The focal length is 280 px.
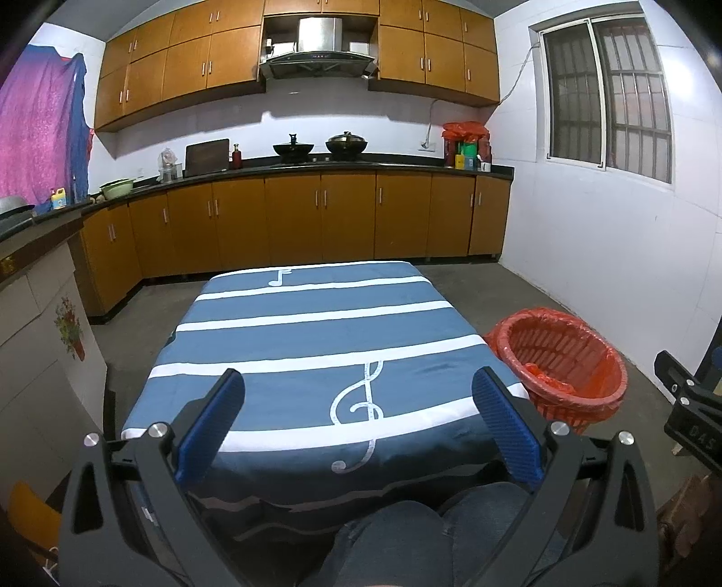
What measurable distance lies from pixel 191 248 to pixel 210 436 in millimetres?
2062

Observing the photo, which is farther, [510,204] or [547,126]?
[510,204]

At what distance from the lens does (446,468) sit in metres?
0.29

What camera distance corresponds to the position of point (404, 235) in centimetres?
200.4

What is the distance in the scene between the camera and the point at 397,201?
188.2 cm

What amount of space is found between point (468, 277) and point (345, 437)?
1893mm

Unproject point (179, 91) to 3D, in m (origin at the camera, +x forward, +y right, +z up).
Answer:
(1.326, -1.366, 1.544)

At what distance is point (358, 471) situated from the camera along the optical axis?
0.26m

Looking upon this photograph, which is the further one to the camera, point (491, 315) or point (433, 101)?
point (433, 101)

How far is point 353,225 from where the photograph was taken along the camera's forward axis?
1.90m

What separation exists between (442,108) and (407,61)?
66.7 centimetres

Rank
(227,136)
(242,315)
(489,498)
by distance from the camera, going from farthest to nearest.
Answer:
(227,136), (242,315), (489,498)

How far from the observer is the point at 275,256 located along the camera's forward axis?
1894 millimetres

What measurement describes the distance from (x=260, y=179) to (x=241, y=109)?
0.90 metres

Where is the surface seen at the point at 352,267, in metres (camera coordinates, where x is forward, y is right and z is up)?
(0.733, -0.020, 0.074)

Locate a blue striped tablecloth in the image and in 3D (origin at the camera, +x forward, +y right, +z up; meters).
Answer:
(312, 335), at (0.452, -0.079, -0.067)

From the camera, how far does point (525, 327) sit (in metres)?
0.50

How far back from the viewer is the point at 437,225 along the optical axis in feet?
6.59
